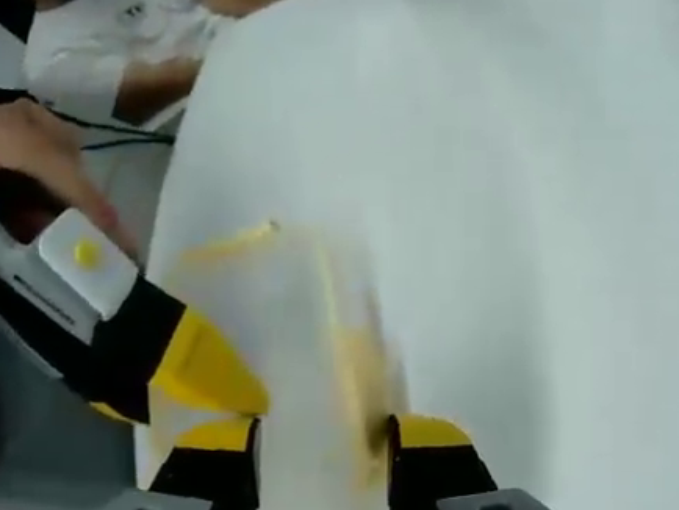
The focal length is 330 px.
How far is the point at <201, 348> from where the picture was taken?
9.3 cm
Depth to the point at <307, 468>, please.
17.9 cm
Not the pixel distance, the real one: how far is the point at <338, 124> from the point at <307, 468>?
26.1 cm
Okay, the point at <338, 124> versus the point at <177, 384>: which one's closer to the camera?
The point at <177, 384>
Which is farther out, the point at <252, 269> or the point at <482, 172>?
The point at <252, 269>
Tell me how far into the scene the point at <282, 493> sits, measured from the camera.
17.7 cm
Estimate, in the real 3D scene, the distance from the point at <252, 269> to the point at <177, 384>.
15.9 cm
